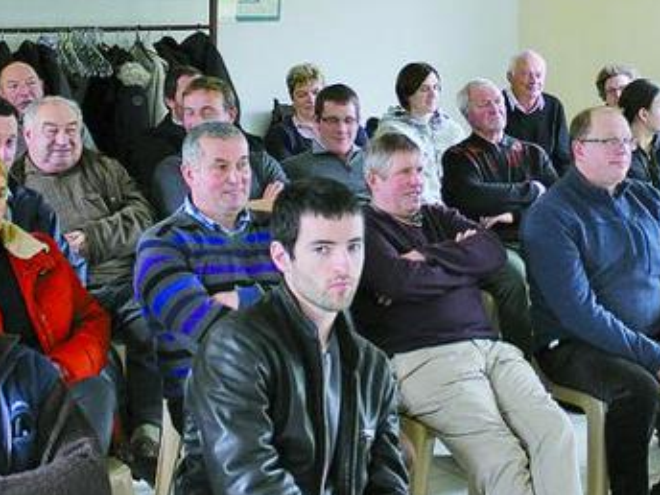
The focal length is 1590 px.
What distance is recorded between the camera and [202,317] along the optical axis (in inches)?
147

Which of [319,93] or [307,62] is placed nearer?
[319,93]

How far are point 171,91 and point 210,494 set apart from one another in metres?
3.47

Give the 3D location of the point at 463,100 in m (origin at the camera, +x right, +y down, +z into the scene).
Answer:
(0.49, -0.54, 5.82)

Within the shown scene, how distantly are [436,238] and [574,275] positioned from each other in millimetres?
383

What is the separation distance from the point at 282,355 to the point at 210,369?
0.43 ft

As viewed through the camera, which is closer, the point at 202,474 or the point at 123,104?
the point at 202,474

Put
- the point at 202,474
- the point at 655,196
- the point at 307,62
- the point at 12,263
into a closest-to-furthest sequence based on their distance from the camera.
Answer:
the point at 202,474
the point at 12,263
the point at 655,196
the point at 307,62

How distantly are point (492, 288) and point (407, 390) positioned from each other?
2.73 feet

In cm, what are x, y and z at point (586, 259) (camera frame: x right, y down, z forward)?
(70, 3, 430)

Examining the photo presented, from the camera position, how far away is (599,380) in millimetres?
4167

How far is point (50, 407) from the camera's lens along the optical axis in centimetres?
265

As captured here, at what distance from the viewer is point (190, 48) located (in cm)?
691

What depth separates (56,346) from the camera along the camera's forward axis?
145 inches

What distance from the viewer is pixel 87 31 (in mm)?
6796

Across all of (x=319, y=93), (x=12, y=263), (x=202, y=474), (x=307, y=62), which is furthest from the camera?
(x=307, y=62)

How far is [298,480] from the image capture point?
283 centimetres

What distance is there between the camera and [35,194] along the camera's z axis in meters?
4.15

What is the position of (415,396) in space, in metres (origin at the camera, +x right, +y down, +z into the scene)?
(0.21, 0.37, 3.92)

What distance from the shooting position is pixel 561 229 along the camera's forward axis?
4248mm

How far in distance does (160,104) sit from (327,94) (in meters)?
1.33

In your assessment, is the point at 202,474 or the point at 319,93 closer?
the point at 202,474

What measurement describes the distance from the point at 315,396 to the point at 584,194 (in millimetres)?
1682
